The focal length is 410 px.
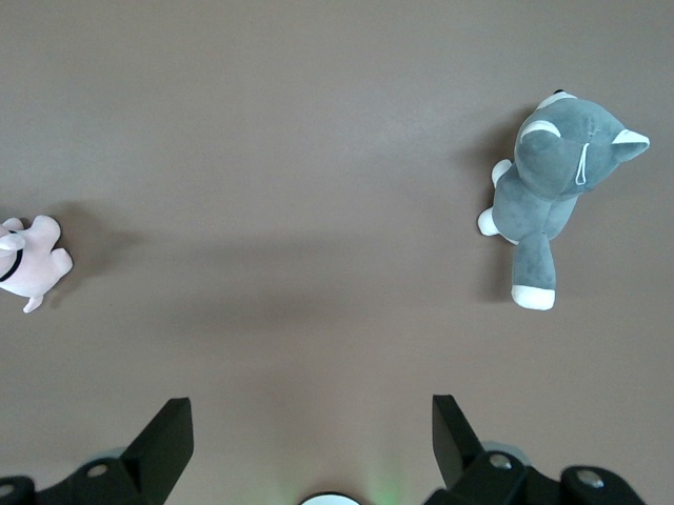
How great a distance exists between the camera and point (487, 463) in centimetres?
10.4

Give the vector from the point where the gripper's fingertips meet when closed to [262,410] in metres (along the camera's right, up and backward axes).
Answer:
(-0.119, -0.205, -0.521)

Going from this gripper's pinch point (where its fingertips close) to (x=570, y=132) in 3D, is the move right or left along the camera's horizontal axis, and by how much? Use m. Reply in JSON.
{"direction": "right", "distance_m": 0.264}

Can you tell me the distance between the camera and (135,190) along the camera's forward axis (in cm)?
61.8

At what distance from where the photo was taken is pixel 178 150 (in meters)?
0.605

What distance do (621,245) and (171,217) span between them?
0.687m

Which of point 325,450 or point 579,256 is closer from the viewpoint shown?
point 579,256

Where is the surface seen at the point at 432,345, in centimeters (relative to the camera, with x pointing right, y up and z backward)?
(14.9, -14.7, -65.3)

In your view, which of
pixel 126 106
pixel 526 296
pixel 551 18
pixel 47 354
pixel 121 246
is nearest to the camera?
pixel 526 296

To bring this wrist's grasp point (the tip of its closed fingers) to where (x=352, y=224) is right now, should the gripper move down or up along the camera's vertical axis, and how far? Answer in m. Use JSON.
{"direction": "up", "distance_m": 0.104}

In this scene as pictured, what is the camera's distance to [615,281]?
622mm

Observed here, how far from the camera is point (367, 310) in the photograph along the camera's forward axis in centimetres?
64.5

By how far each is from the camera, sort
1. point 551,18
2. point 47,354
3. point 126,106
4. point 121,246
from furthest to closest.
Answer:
point 47,354 → point 121,246 → point 126,106 → point 551,18

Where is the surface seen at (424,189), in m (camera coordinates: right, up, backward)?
(0.127, 0.095, -0.605)

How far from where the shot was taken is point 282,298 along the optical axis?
0.645 metres

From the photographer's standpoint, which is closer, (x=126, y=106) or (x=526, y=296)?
(x=526, y=296)

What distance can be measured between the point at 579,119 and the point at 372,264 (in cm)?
32.7

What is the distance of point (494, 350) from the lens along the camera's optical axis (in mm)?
651

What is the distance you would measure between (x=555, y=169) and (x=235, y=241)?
1.464ft

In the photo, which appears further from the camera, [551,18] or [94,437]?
[94,437]

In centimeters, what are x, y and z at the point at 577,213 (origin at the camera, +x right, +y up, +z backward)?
(35.5, 6.1, -60.3)

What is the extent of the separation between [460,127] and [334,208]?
0.713ft

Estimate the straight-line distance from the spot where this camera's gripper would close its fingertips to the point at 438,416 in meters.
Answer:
0.051

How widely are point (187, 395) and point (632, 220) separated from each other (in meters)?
0.755

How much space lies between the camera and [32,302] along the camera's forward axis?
0.620 m

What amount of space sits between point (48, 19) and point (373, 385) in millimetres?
729

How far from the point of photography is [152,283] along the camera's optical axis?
2.121ft
